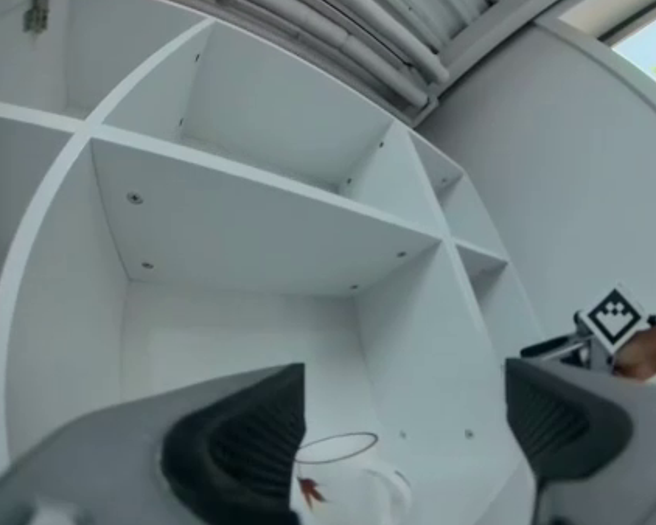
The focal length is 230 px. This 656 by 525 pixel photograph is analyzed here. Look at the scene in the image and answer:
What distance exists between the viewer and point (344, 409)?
1.233ft

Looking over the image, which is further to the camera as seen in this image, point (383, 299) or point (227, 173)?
point (383, 299)

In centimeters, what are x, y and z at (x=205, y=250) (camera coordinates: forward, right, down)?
(29.7, -15.3, -1.3)

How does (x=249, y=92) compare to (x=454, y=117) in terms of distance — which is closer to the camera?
(x=249, y=92)

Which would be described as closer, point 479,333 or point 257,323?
point 479,333

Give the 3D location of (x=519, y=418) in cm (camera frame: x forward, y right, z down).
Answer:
(5.4, 6.1, 5.7)

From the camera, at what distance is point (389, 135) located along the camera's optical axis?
451 millimetres

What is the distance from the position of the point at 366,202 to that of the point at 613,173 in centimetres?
84.9

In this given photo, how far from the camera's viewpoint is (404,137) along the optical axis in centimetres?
42.0

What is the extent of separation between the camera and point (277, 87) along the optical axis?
402 mm

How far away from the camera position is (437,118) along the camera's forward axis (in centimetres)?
107.6

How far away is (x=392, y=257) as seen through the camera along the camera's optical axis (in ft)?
1.15

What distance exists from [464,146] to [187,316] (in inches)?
47.12

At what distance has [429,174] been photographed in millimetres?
624

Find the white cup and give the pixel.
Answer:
(350, 490)

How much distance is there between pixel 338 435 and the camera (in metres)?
0.35

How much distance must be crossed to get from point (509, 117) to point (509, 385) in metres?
1.18

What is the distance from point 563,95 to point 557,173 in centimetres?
37.5
